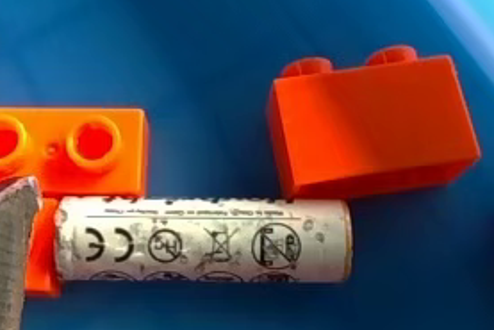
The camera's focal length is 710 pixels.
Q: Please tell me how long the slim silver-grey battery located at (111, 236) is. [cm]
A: Looks like 4.6 centimetres.
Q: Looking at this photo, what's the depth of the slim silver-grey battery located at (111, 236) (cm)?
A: Close to 11.0 centimetres.
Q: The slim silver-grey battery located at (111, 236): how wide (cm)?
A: About 1.3 centimetres, judging by the image.
